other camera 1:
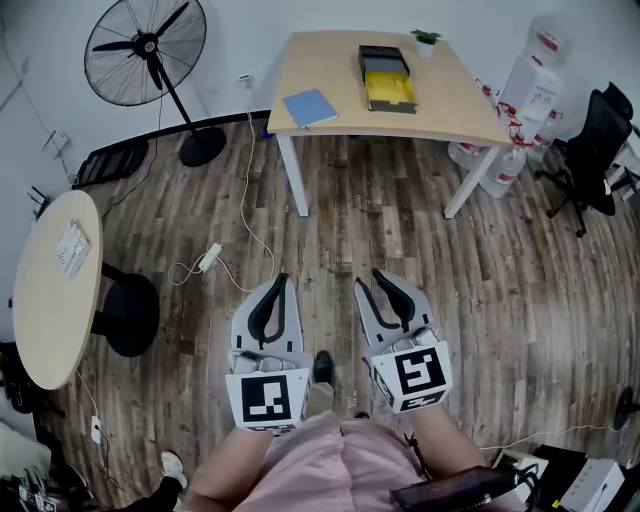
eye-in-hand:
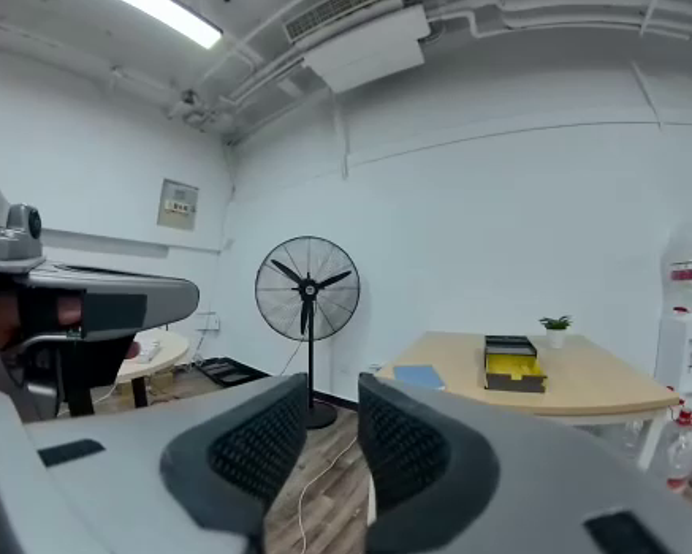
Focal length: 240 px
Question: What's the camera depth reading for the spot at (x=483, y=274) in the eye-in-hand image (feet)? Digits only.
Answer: 4.7

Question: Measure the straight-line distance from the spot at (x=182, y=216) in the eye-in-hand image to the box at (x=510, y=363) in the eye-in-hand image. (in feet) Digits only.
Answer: 9.9

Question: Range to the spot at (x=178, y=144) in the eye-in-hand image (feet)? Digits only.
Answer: 7.0

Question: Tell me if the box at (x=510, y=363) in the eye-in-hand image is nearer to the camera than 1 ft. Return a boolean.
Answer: False

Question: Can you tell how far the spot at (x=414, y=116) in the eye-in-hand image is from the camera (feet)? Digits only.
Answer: 5.5

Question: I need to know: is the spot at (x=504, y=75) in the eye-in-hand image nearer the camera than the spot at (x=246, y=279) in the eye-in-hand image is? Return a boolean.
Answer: True

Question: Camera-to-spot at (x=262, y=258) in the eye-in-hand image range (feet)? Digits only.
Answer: 7.9

